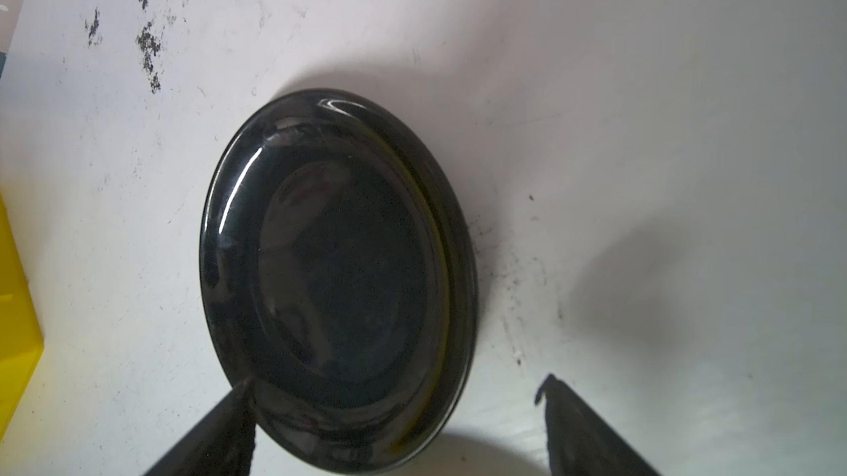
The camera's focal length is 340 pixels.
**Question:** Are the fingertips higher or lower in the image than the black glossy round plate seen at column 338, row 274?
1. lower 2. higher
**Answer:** 1. lower

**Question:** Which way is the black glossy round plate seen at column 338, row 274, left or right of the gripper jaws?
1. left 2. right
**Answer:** 1. left

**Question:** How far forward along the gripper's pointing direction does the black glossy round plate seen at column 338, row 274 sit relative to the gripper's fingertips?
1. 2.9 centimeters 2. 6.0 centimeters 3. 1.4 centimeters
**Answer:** 2. 6.0 centimeters

